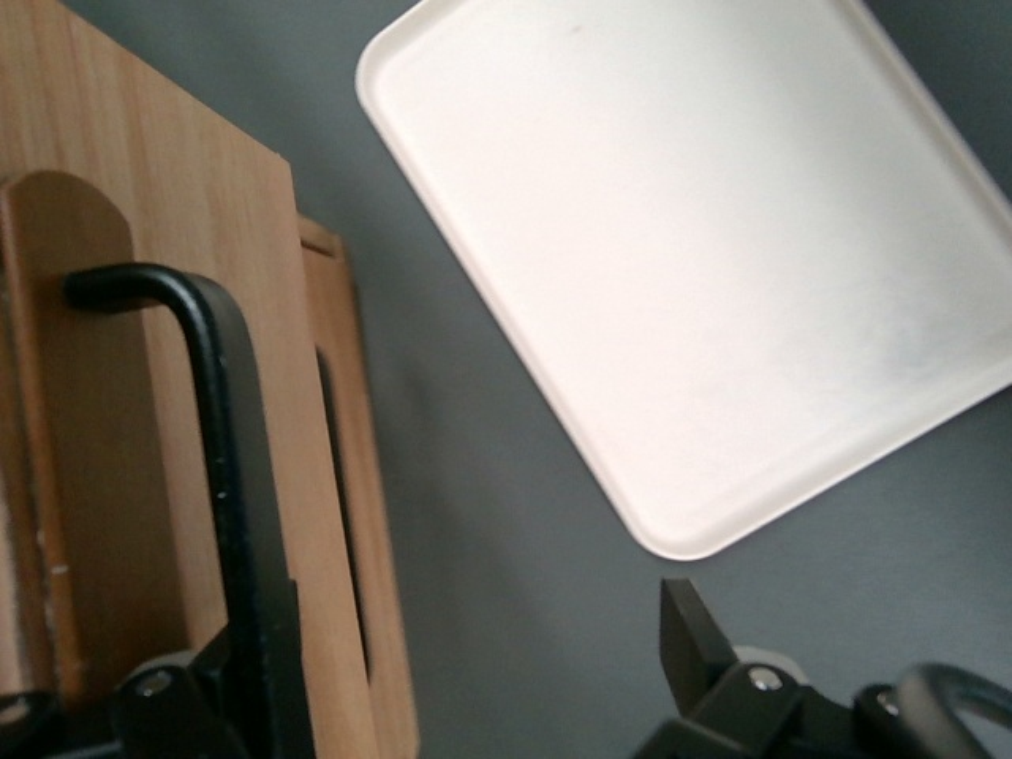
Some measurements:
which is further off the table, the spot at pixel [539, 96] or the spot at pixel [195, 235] spot at pixel [195, 235]
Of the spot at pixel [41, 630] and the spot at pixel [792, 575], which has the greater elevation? spot at pixel [41, 630]
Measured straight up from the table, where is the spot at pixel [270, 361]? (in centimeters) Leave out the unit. 18.9
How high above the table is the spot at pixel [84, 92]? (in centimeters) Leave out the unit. 24.9
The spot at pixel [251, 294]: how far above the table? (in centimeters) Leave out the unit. 19.3
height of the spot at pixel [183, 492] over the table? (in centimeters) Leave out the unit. 24.4
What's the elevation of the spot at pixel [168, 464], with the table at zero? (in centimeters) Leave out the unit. 24.8
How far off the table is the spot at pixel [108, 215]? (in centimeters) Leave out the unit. 25.1
